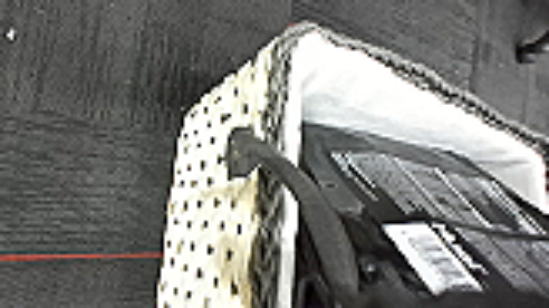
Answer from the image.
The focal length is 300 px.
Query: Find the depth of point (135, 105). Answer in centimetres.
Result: Somewhere near 44.8 centimetres.
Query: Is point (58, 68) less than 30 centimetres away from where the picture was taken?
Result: No.
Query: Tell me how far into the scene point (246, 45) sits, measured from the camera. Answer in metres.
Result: Close to 0.537 metres.
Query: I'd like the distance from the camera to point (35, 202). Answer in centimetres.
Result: Estimated at 38.7 centimetres.
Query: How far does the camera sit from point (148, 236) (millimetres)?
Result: Approximately 457 millimetres.
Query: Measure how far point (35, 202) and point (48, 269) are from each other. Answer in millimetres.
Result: Approximately 93 millimetres.
